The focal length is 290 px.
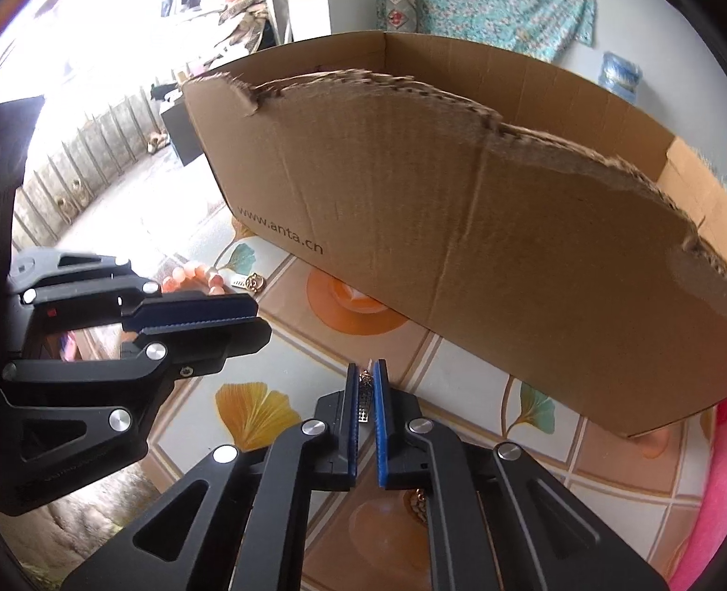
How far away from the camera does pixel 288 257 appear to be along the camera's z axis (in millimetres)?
174

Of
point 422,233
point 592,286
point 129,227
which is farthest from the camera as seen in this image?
point 129,227

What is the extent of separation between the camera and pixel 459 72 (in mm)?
197

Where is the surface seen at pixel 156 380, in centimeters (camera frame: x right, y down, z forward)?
(-6.3, 2.5, 6.7)

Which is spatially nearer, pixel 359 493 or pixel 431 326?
pixel 359 493

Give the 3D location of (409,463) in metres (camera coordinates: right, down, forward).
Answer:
(0.013, 0.046, 0.068)

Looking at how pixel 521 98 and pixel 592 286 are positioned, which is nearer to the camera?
pixel 592 286

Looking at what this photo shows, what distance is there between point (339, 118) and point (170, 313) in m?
0.092

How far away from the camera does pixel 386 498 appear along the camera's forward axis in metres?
0.098

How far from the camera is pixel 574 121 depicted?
16.3 cm

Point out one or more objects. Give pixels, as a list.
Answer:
- small silver link band [364, 399]

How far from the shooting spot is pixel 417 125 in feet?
0.202

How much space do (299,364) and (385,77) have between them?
12.3 centimetres

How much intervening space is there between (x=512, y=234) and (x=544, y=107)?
0.711ft

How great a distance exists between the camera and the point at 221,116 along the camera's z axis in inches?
4.00

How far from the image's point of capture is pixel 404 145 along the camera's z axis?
0.069 meters

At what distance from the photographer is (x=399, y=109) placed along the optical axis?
60mm
